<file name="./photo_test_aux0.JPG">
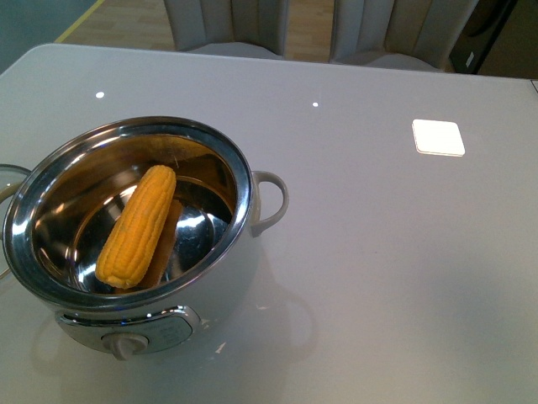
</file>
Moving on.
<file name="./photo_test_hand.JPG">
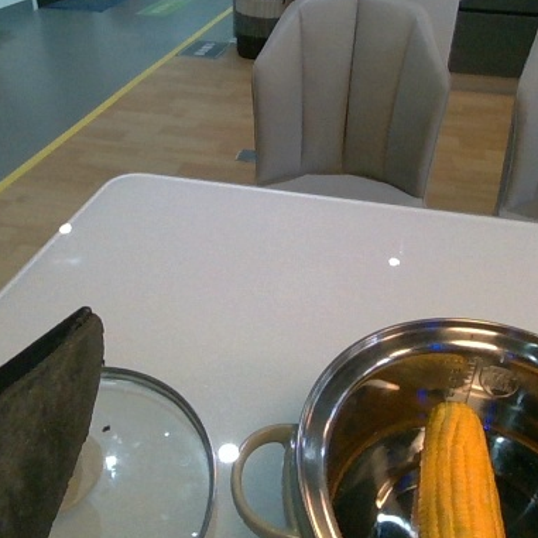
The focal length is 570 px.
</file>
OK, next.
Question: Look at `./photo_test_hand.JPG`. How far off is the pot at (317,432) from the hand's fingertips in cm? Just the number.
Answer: 25.9

